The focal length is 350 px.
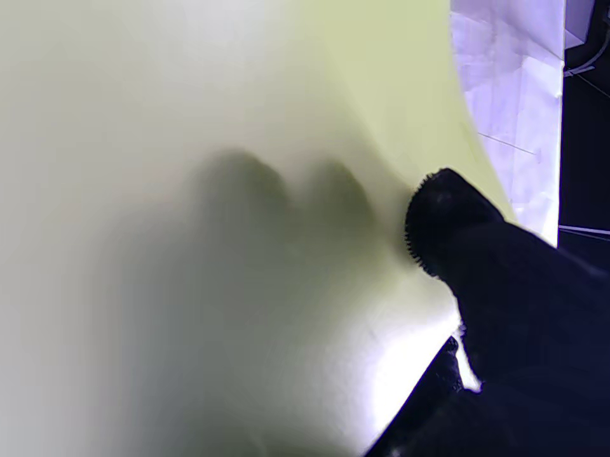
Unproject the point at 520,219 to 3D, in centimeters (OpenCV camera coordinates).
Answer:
(43.7, -1.9, 66.4)

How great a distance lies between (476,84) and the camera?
0.625 m

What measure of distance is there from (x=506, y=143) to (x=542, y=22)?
11.92 inches

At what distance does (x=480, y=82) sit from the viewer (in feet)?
2.061

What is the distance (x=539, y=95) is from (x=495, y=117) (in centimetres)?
15.0

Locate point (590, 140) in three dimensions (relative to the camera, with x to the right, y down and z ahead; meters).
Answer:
(1.492, -0.461, 1.673)

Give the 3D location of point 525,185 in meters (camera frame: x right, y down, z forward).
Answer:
(0.455, -0.088, 0.675)

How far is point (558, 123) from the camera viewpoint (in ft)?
2.356

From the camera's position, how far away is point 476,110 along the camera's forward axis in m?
0.624

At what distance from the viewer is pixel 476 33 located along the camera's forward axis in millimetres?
629

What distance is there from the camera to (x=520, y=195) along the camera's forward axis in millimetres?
668

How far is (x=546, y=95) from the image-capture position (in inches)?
27.55

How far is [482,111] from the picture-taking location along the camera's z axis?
629 mm

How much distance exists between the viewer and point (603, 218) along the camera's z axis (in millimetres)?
1757
